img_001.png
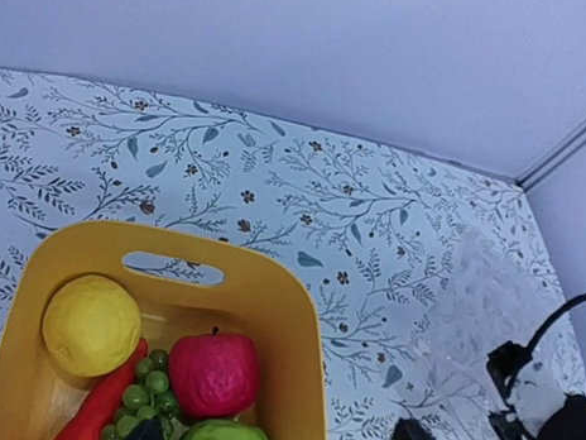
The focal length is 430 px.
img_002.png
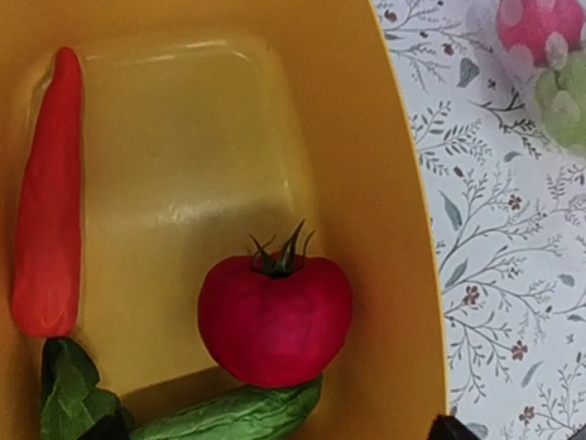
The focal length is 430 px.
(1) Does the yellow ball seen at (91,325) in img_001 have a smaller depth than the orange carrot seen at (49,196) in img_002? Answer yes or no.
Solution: no
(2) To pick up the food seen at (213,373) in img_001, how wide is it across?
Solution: 6.8 cm
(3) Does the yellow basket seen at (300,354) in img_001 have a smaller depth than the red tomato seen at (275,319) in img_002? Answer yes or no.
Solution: no
